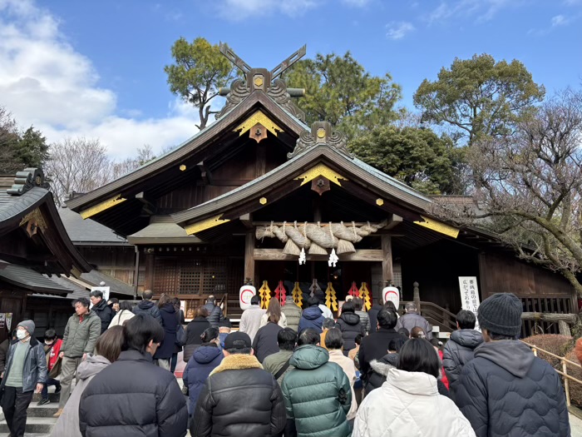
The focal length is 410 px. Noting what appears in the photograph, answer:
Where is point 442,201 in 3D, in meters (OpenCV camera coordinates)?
(4.17, -0.46, 11.37)

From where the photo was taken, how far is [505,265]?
1248 cm

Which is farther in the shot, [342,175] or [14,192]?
[342,175]

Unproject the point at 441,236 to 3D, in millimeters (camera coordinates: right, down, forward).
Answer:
(3839, 465, 10531)

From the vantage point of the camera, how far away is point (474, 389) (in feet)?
7.34

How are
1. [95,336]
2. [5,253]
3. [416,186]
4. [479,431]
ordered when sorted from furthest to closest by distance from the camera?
[416,186] → [5,253] → [95,336] → [479,431]

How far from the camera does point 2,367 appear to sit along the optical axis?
20.1 feet

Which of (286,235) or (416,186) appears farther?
(416,186)

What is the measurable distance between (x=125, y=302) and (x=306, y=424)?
14.5 ft

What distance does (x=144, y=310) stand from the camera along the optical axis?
600cm

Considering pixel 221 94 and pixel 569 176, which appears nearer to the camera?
pixel 569 176

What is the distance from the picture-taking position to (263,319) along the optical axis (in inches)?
270

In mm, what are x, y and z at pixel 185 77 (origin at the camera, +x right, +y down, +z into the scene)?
(-7166, -9574, 28203)

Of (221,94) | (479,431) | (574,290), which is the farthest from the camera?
(221,94)

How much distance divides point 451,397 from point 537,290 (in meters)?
11.4

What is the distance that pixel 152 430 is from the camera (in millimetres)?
2447

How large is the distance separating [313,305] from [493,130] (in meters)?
25.3

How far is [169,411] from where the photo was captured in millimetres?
2477

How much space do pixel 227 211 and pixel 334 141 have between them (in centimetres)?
316

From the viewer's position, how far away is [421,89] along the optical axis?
1187 inches

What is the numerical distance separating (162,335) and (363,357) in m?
2.15

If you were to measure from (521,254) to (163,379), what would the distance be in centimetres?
1015

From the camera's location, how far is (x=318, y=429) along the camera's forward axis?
300cm
